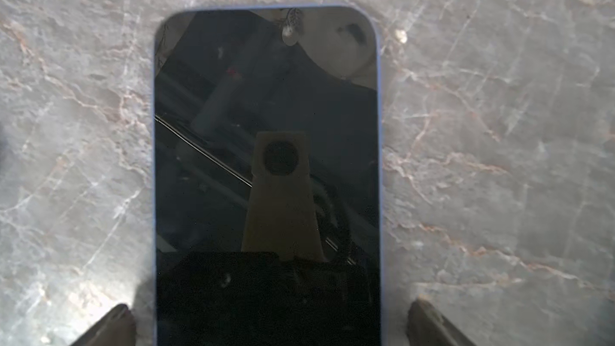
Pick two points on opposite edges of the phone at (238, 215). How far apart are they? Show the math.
Actual size ~ 7.5 cm
Opposite edges: (155, 216), (379, 214)
Apparent size = sqrt((379 - 155)**2 + (216 - 214)**2) = 224 px
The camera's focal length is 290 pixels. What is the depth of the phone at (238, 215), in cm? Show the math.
Distance from the camera = focal length * actual size / apparent size = 290 * 7.5 / 224 = 9.7 cm
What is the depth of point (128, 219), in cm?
9.9
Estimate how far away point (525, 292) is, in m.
0.098
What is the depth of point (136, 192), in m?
0.099
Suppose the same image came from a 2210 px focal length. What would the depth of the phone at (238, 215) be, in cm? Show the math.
Distance from the camera = focal length * actual size / apparent size = 2210 * 7.5 / 224 = 74.0 cm
